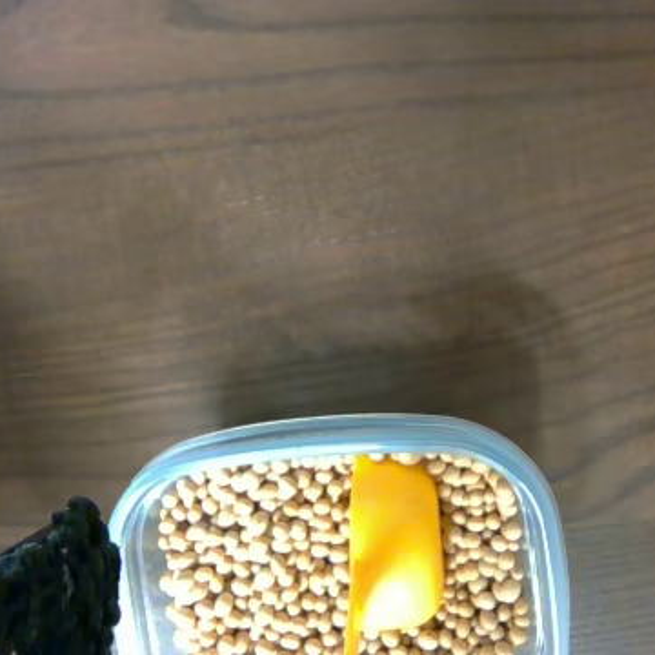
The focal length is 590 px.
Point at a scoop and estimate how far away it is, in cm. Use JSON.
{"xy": [397, 552], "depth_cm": 20.6}
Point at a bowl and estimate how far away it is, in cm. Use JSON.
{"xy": [368, 433], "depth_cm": 20.7}
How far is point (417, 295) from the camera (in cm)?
27.1
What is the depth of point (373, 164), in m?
0.268
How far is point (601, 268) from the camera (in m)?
0.265
